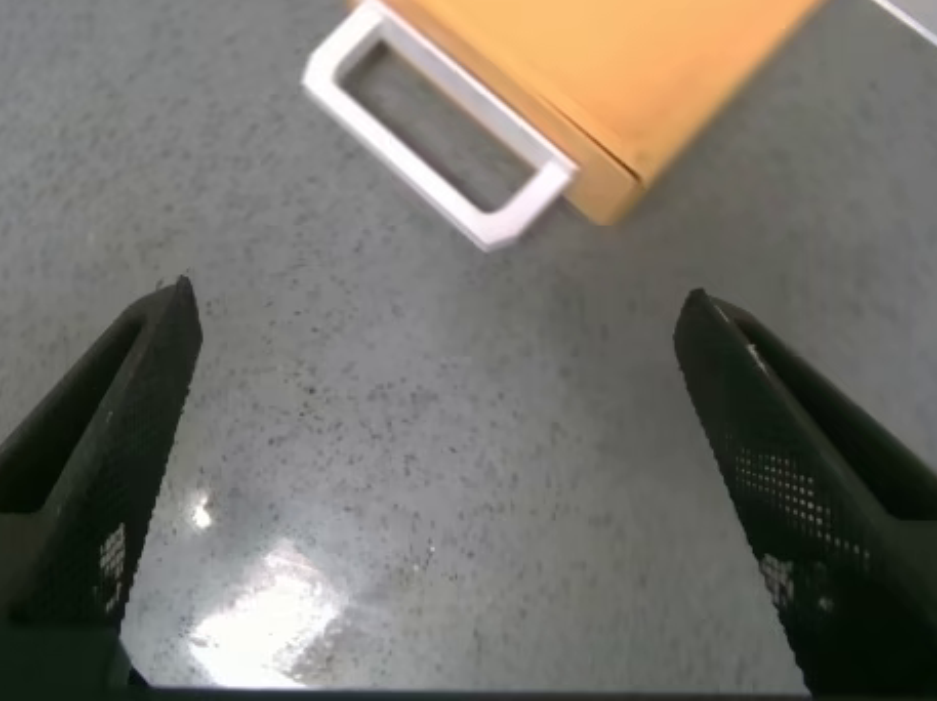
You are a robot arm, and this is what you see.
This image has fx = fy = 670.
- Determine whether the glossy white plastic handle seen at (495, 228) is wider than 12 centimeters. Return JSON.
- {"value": false}
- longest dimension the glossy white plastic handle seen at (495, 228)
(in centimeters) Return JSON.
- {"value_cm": 14.7}
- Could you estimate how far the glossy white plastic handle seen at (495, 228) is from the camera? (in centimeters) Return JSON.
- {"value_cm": 33.4}
